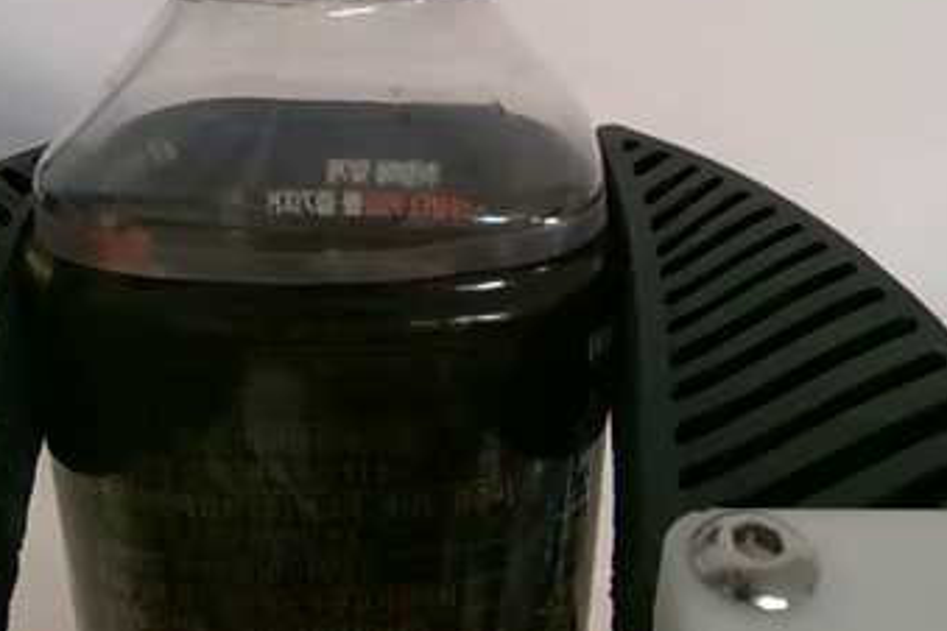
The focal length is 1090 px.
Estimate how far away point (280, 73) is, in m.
0.10
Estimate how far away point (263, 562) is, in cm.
9.9
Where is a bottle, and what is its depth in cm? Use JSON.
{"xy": [319, 308], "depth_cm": 9.2}
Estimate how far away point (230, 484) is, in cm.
9.7
